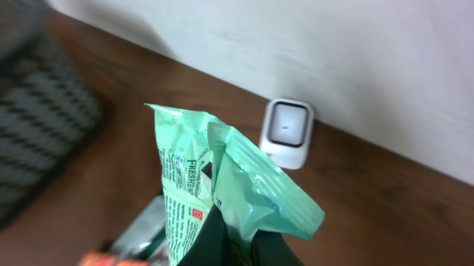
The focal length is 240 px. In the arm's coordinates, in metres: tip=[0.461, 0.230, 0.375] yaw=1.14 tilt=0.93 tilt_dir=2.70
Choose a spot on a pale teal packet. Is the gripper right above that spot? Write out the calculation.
Pale teal packet: pixel (262, 202)
Where the gripper would land: (234, 219)
Error right in the picture ≈ 0.010 m
Error up in the picture ≈ 0.003 m
Picture right, in the arm's axes = (cos(yaw), sin(yaw)) = (cos(1.14), sin(1.14)) = (0.418, 0.909)
Picture up, in the arm's axes = (-sin(yaw), cos(yaw)) = (-0.909, 0.418)
Move = error right × picture right + error up × picture up = 0.010 × (0.418, 0.909) + 0.003 × (-0.909, 0.418) = (0.001, 0.010) m
New position = tip + move = (0.461, 0.230) + (0.001, 0.010) = (0.462, 0.240) m
Distance to move = √(0.001² + 0.010²) = 0.010 m
Lined up (within 0.02 m)? 0.010 < 0.02, so yes
